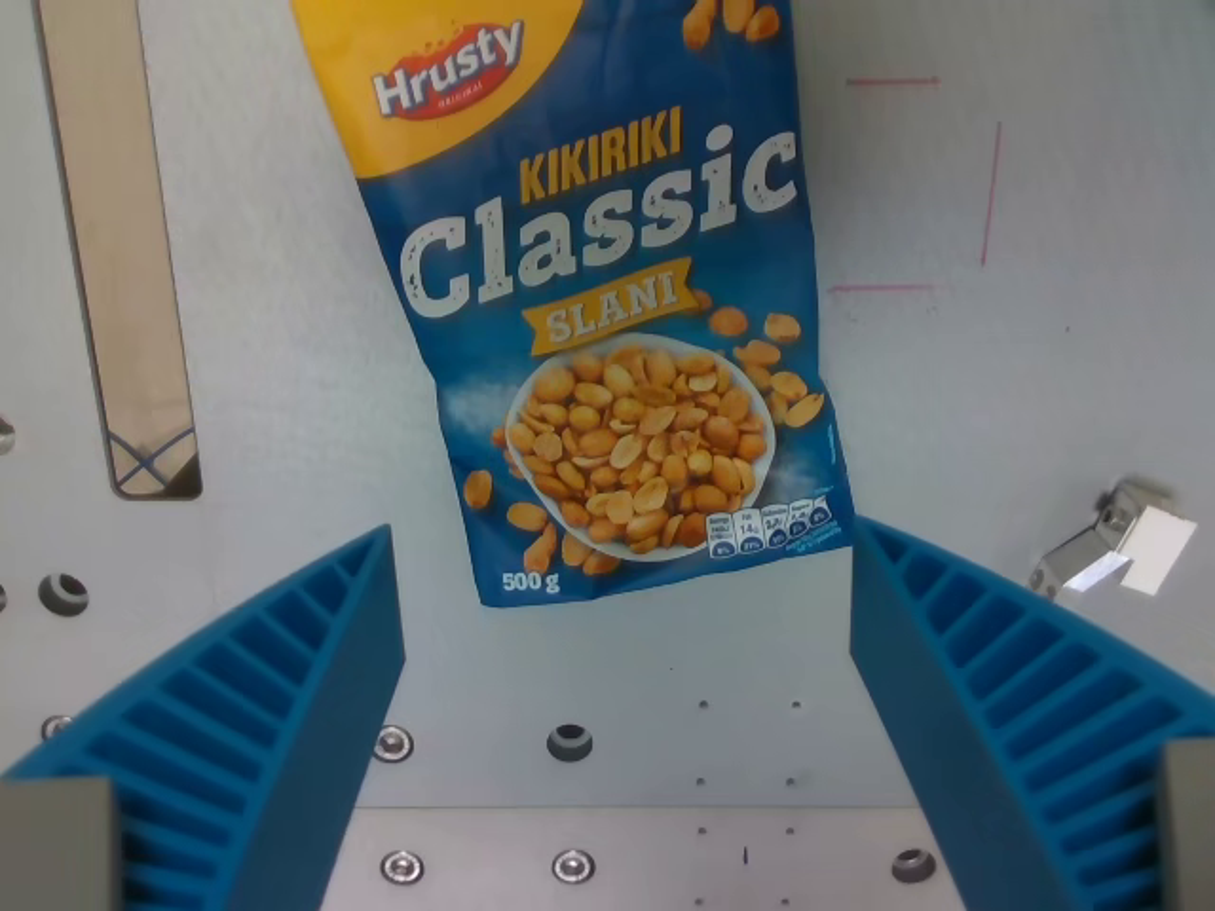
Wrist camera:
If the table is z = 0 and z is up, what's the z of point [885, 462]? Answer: Approximately 0.0 centimetres
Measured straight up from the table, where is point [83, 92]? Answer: Approximately 0.0 centimetres
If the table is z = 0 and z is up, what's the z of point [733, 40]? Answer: Approximately 3.6 centimetres
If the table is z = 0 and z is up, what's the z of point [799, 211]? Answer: Approximately 3.0 centimetres
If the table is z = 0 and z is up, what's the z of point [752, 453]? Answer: Approximately 2.8 centimetres
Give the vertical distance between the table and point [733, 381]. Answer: Approximately 3.1 centimetres
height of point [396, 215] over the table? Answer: Approximately 3.3 centimetres
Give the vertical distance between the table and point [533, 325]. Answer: Approximately 3.2 centimetres
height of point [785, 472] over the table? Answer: Approximately 2.5 centimetres
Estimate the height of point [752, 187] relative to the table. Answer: Approximately 3.4 centimetres
